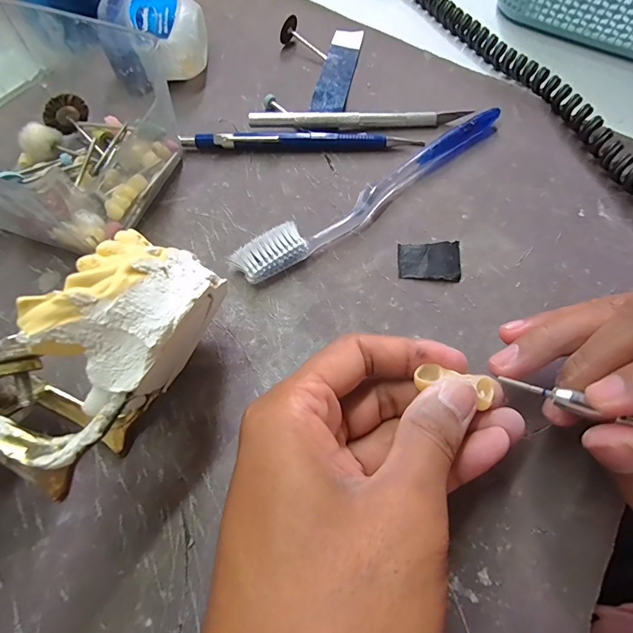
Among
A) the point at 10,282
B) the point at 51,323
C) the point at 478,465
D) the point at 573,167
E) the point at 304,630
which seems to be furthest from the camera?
the point at 573,167

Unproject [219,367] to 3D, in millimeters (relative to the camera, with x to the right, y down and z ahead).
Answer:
(-44, 23, 171)

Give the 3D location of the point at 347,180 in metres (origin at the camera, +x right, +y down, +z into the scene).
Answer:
(0.018, -0.080, 0.217)

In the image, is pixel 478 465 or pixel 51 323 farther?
pixel 478 465

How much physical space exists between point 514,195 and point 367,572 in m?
0.21

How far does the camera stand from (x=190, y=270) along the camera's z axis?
5.12 inches

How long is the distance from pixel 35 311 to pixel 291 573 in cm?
9.4

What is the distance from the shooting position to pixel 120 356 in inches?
4.45

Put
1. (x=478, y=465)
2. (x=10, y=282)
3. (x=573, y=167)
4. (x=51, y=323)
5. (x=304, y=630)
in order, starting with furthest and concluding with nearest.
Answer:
(x=573, y=167), (x=10, y=282), (x=478, y=465), (x=51, y=323), (x=304, y=630)

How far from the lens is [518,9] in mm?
273

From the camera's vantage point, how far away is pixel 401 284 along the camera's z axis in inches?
7.51

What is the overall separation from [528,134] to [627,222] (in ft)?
0.26

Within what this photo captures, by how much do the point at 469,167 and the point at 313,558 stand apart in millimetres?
219

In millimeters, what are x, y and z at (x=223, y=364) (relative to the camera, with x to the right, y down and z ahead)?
(-43, 22, 172)

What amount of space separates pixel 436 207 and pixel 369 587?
0.19 metres

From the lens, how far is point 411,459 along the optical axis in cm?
10.7

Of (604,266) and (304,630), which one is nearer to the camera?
(304,630)

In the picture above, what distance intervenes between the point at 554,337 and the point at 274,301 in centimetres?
12.0

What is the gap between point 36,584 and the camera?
0.14m

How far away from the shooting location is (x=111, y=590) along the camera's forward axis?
0.452 ft

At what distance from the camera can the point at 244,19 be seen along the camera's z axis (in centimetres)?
27.7

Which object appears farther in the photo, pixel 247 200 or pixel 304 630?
pixel 247 200

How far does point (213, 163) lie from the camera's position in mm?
220
